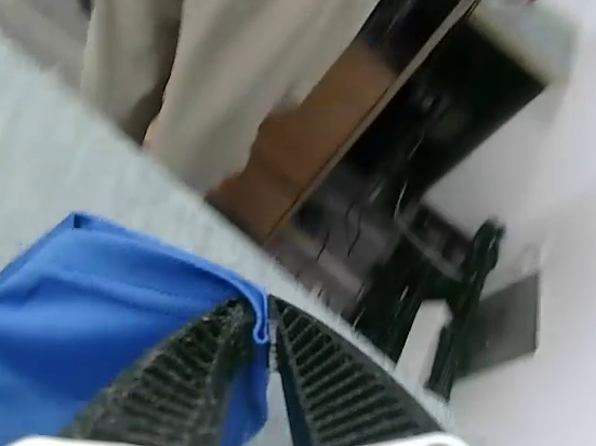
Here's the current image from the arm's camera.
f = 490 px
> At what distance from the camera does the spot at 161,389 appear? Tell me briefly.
Looks like 0.3ft.
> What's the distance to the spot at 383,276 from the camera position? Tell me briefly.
It's roughly 4.4ft from the lens.
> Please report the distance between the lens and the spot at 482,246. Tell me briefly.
Close to 4.5ft.
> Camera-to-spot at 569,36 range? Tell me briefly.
About 4.2ft from the camera.
